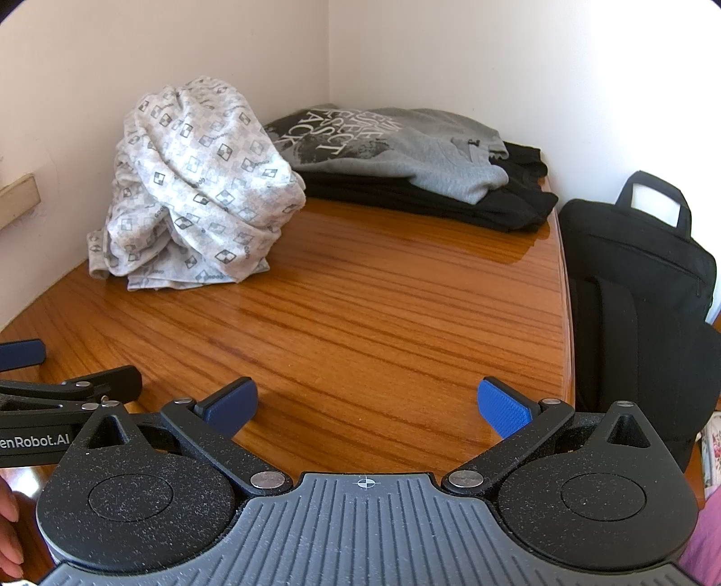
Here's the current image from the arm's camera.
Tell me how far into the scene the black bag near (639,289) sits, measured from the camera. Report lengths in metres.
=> 0.496m
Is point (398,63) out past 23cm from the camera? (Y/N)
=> Y
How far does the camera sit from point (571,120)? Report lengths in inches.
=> 17.4in
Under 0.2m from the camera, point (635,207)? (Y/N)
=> N
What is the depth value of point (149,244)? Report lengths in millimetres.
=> 216mm
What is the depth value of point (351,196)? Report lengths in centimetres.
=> 33.3cm
